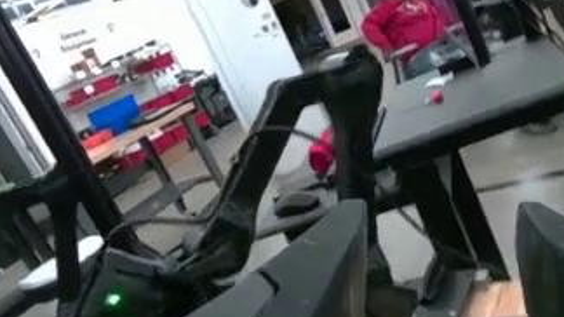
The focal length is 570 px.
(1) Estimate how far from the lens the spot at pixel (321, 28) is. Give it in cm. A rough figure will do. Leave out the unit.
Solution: 513
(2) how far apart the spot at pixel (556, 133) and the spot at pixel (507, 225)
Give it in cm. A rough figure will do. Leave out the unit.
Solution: 98
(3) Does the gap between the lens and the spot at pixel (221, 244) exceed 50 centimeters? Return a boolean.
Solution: true
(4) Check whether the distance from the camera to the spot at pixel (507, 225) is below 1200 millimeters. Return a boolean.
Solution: false
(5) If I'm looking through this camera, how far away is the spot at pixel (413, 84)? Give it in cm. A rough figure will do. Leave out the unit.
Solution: 156
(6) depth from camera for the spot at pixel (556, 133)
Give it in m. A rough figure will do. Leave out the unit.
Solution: 3.13
